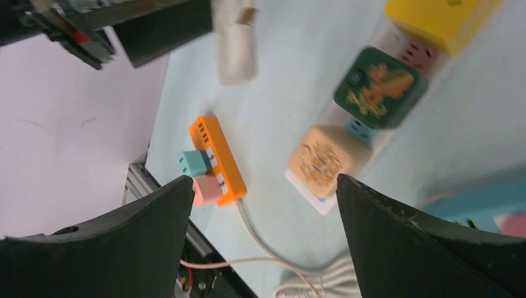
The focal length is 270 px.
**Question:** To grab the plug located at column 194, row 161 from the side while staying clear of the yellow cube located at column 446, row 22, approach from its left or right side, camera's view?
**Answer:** Left

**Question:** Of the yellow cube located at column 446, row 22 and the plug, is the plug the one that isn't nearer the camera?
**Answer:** Yes

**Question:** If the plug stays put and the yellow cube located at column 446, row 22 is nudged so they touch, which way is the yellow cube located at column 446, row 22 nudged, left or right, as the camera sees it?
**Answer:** Left

